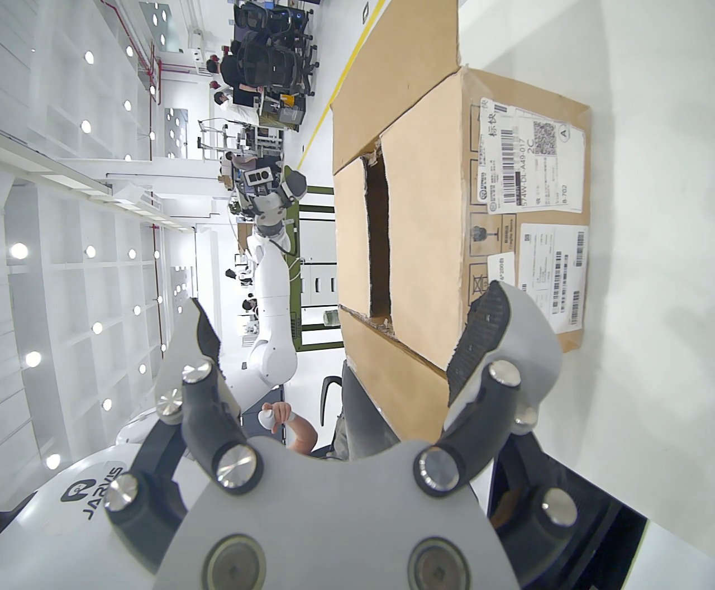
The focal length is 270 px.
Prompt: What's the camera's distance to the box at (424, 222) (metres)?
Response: Approximately 0.237 metres

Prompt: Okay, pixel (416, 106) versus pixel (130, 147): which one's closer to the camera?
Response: Pixel (416, 106)

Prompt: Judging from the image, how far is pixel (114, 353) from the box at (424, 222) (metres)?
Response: Approximately 7.338 metres

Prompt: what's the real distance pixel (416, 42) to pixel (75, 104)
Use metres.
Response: Approximately 6.902 metres

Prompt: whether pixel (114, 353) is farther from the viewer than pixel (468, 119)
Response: Yes

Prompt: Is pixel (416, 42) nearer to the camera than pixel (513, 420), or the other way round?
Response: Pixel (513, 420)

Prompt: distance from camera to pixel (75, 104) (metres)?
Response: Approximately 4.203 metres

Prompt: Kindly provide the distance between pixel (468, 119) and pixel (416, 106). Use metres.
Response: Approximately 0.058 metres

